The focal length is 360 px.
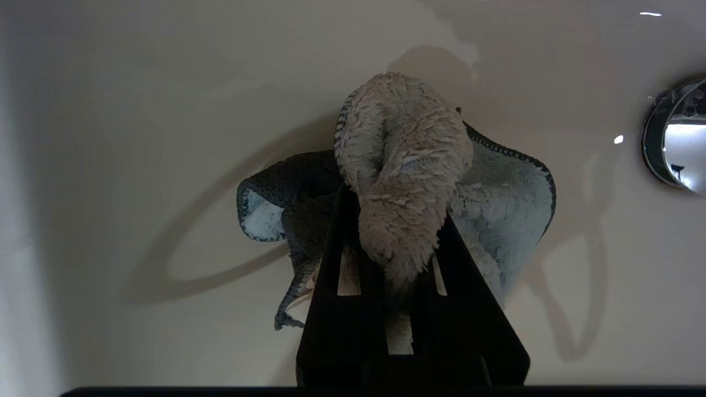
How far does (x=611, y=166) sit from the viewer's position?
19.8 centimetres

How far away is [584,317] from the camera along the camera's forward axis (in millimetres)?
209

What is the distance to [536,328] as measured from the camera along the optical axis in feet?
0.696

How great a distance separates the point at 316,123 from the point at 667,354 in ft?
0.792

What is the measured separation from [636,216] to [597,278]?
1.62 inches

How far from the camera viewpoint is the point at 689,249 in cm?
19.9

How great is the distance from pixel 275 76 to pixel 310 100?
0.82 inches

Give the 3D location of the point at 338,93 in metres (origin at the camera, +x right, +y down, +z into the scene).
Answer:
(-0.008, -0.060, 0.195)

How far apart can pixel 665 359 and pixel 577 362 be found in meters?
0.049

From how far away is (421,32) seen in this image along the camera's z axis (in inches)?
7.77

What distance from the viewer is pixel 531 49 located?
195 mm

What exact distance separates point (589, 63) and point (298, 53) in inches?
6.20

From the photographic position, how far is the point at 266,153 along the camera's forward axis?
0.184m

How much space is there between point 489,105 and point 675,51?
9.8 centimetres

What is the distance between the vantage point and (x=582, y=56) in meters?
0.194

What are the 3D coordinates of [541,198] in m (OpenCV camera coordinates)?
(0.067, -0.002, 0.127)

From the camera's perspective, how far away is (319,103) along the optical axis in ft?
0.627

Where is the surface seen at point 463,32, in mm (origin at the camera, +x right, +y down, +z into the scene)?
(60, -95, 196)
